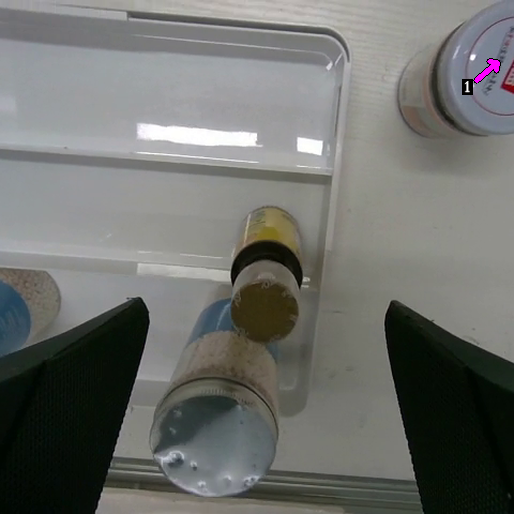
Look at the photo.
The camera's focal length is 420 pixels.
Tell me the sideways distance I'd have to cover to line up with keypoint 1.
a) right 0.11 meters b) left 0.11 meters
a
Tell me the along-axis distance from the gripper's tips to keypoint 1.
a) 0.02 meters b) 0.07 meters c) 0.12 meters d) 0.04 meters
c
